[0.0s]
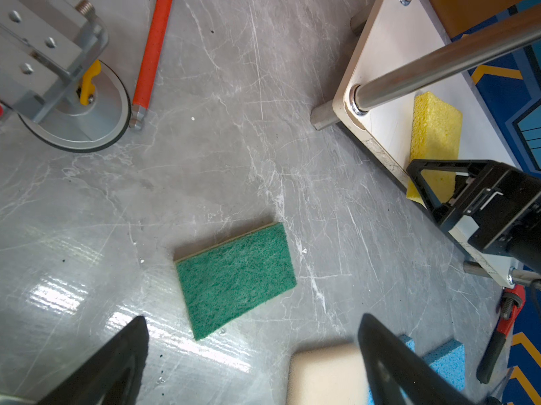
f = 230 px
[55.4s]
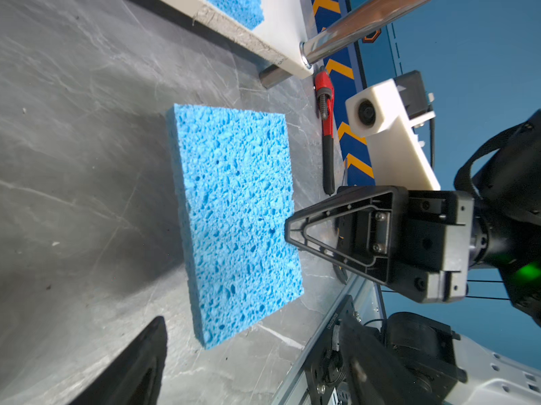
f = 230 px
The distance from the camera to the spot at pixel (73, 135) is 12.9 centimeters.
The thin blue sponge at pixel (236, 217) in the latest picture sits 14.0 centimeters from the camera.
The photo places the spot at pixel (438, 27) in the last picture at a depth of 50.0 centimeters.
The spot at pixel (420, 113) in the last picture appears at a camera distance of 18.5 centimeters.
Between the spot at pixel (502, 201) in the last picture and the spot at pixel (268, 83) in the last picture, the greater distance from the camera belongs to the spot at pixel (268, 83) in the last picture.
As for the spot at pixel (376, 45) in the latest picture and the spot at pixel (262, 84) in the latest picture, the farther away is the spot at pixel (376, 45) in the latest picture.
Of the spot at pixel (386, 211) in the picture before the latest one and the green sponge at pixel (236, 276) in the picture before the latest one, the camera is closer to the green sponge at pixel (236, 276) in the picture before the latest one.
